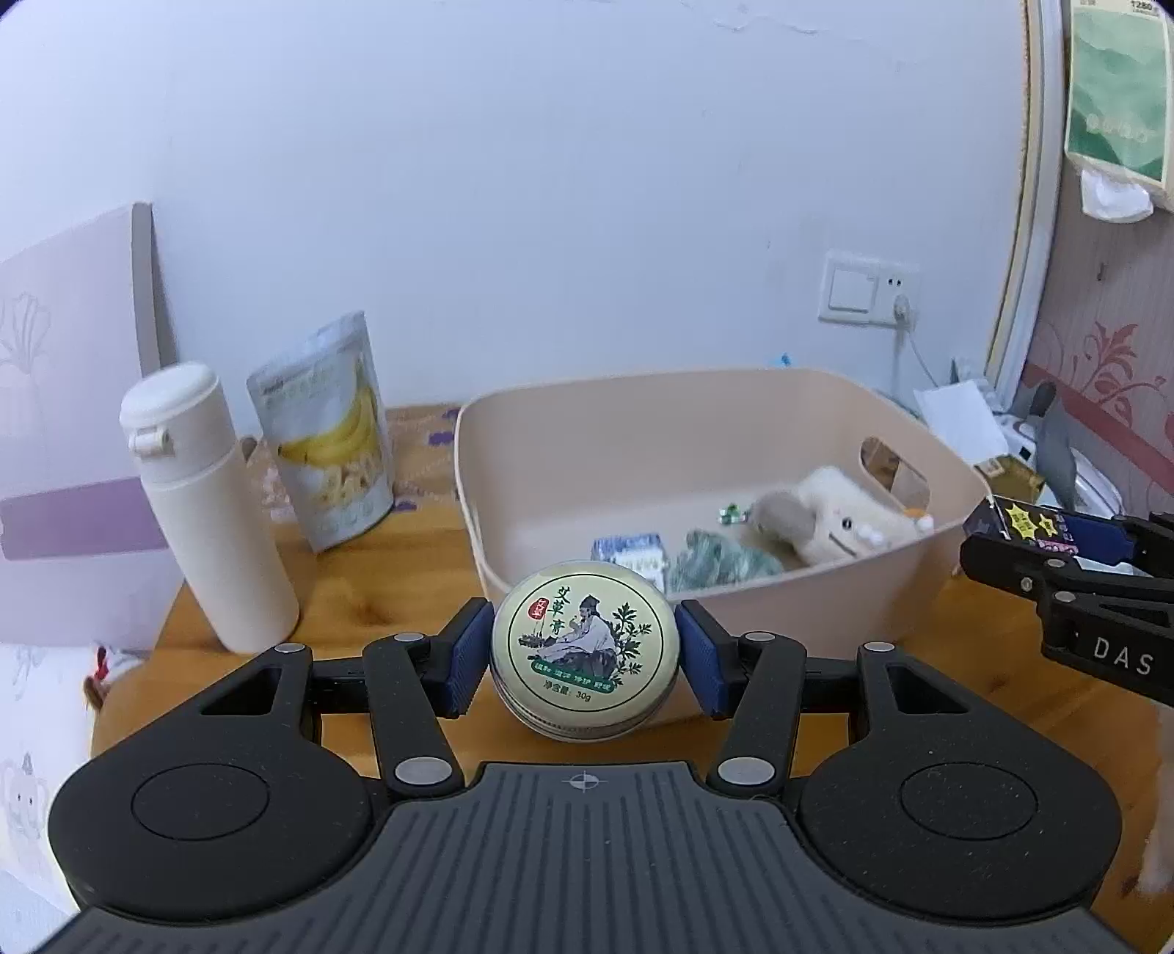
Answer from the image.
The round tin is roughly 0.05 meters across.
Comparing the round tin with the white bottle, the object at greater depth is the white bottle.
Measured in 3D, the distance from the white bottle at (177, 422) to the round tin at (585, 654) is 0.23 meters.
